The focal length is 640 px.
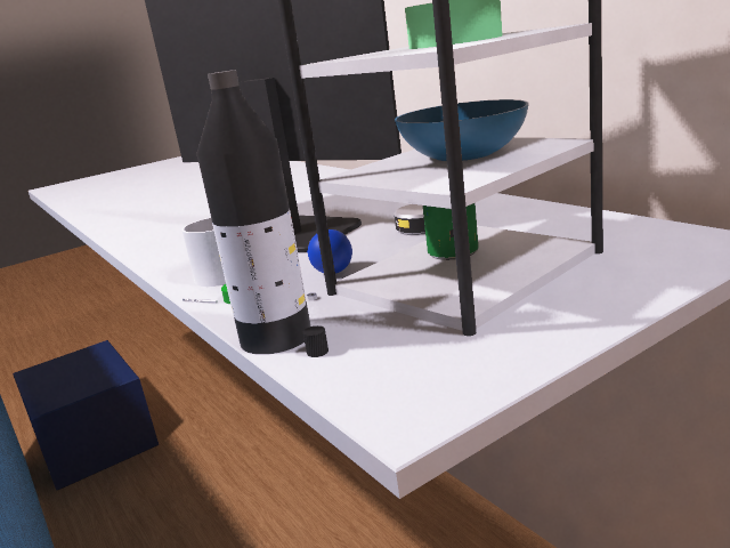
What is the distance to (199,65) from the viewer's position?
1.162 m

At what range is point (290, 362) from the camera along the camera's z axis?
2.349 ft

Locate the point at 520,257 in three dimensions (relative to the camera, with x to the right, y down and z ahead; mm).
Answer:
(213, -23, 882)

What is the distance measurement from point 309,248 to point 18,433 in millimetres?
2079

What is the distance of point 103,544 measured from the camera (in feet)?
6.001

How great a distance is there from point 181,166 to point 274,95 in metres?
1.154

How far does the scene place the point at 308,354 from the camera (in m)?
0.723

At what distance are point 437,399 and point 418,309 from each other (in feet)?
0.603

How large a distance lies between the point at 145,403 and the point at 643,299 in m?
1.854

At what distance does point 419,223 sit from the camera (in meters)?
1.075

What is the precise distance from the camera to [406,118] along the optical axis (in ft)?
2.932

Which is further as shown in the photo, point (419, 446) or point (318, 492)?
point (318, 492)

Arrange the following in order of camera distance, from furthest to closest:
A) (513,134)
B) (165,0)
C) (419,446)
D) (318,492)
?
(318,492)
(165,0)
(513,134)
(419,446)

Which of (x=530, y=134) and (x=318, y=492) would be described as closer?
(x=530, y=134)

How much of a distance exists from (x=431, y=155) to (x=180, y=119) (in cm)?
61.7

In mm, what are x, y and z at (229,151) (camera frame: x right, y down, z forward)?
(-139, -126, 661)

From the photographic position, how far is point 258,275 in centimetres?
70.8

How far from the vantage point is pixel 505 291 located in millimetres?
781

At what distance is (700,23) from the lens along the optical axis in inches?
36.79

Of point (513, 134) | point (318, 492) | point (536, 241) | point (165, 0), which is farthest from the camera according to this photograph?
point (318, 492)

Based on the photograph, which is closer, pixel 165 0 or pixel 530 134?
pixel 165 0

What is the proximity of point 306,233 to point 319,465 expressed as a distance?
3.643 feet

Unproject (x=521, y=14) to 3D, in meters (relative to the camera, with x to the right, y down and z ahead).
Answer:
(0.290, -0.479, 1.189)
